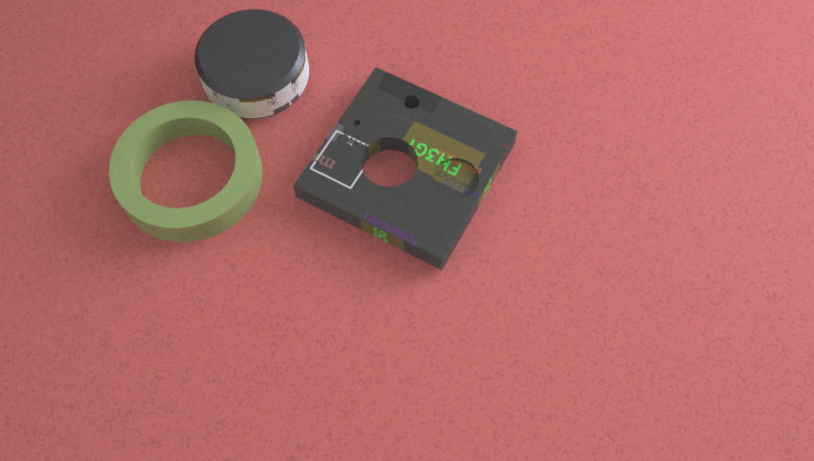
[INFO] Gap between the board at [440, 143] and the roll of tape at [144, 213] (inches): 1 inch
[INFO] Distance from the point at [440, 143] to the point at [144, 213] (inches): 9 inches
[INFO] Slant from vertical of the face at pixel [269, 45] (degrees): 90 degrees
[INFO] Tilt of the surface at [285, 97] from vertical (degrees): 0 degrees
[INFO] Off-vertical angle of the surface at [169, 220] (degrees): 90 degrees
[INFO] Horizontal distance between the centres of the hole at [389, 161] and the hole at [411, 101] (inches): 2 inches
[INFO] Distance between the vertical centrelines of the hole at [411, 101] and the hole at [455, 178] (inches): 3 inches
